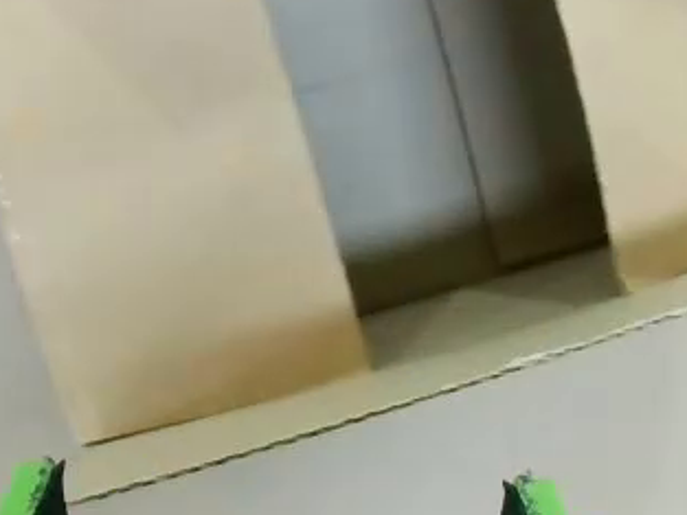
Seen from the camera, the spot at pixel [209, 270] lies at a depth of 31 centimetres.
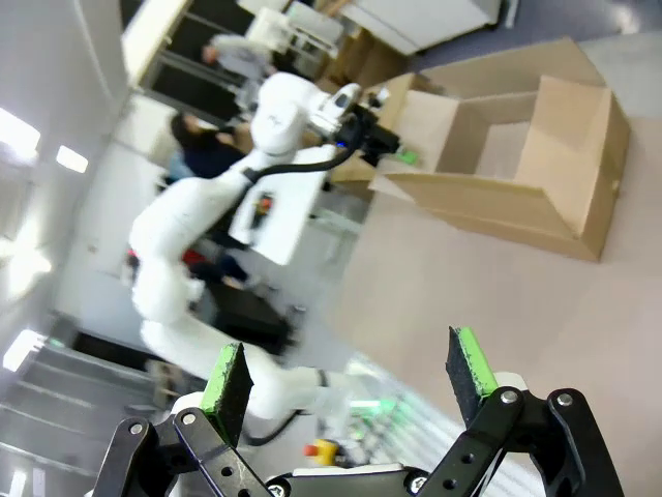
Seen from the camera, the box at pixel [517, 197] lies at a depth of 43 centimetres.
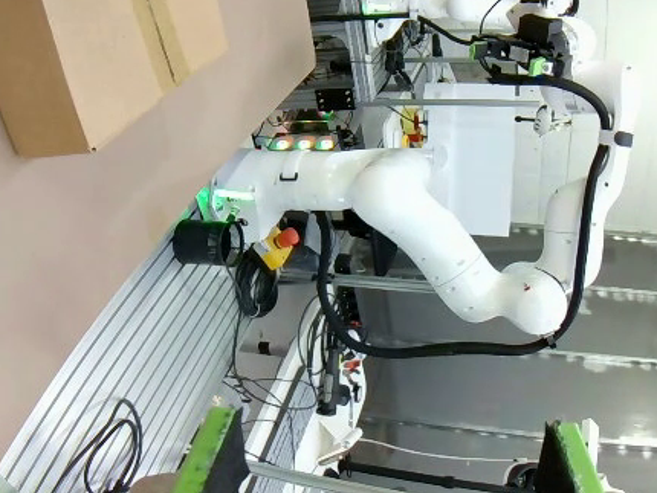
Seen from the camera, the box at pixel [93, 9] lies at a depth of 41 centimetres.
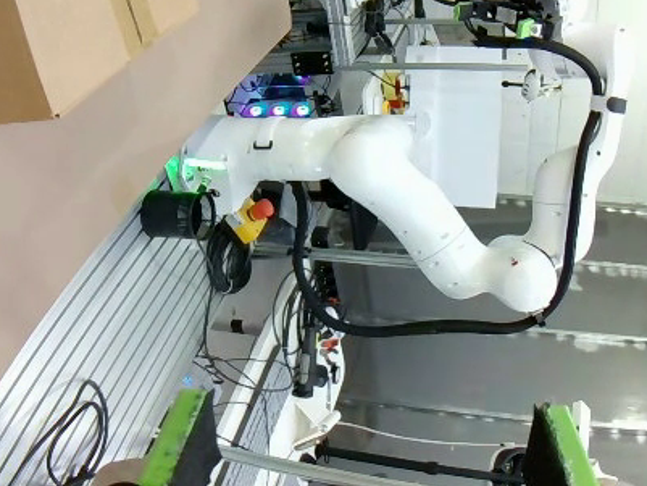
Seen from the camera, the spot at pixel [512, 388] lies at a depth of 317 centimetres.
